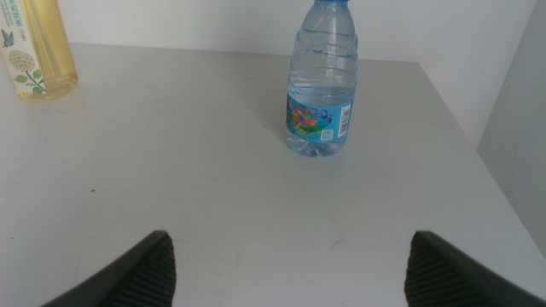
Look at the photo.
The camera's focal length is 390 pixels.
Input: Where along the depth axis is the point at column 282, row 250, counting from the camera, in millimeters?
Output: 295 millimeters
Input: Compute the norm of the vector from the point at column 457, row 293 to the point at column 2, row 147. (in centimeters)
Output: 43.4 centimeters
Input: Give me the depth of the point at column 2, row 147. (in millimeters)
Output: 387 millimeters
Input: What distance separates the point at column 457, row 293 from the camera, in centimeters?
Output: 8.9 centimeters
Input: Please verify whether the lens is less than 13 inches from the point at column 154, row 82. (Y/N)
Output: N
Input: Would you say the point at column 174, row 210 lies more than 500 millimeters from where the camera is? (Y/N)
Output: N
